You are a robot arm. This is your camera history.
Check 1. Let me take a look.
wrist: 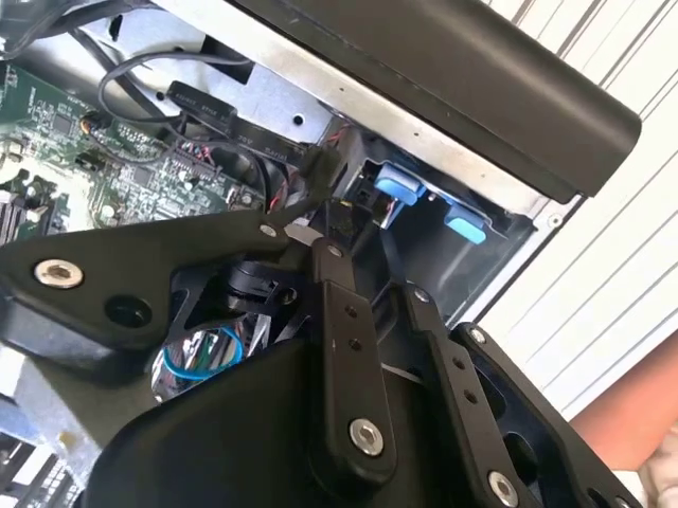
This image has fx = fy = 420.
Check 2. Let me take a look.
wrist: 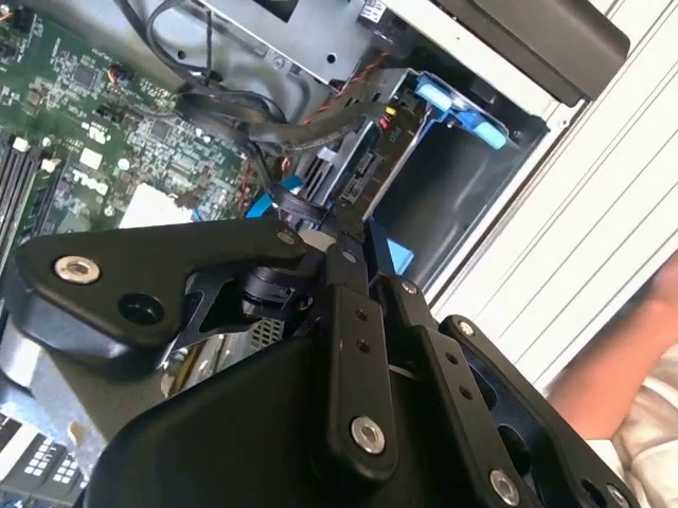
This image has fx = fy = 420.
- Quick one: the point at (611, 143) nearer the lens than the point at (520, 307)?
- yes
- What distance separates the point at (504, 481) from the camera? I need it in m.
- 0.066 metres
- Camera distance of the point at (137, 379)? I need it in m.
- 0.069 metres
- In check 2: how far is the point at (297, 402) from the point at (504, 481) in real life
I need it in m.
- 0.036 metres
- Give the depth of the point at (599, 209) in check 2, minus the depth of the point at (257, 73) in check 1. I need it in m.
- 0.203 metres
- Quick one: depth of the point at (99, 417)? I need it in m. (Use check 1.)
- 0.062 metres
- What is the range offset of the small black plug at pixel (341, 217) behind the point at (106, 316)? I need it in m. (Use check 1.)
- 0.080 metres
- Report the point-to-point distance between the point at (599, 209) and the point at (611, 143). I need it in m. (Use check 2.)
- 0.061 metres
